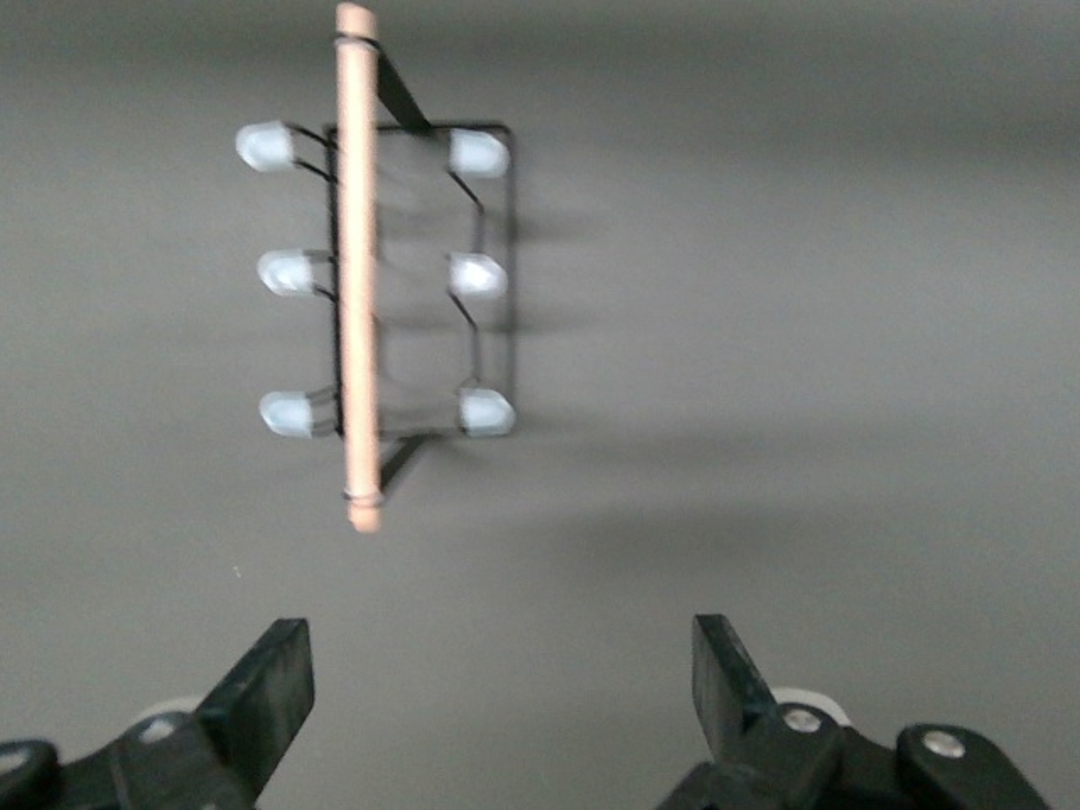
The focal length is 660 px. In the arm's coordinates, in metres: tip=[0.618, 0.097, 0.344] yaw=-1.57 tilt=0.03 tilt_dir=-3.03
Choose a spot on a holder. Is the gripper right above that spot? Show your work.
Holder: at (395, 287)
Going straight down, the gripper lands at: (530, 437)
Offset right in the picture: about -0.099 m
Offset up in the picture: about 0.117 m
Picture right, in the arm's axes = (cos(yaw), sin(yaw)) = (cos(-1.57), sin(-1.57)) = (0.001, -1.000)
Picture up, in the arm's axes = (-sin(yaw), cos(yaw)) = (1.000, 0.001)
Move = offset right * picture right + offset up * picture up = -0.099 * (0.001, -1.000) + 0.117 * (1.000, 0.001) = (0.117, 0.099) m
New position = tip + move = (0.618, 0.097) + (0.117, 0.099) = (0.735, 0.196) m
Distance to move = sqrt(0.117^2 + 0.099^2) = 0.153 m
Lined up (within 0.02 m)? 0.153 >= 0.02, so no
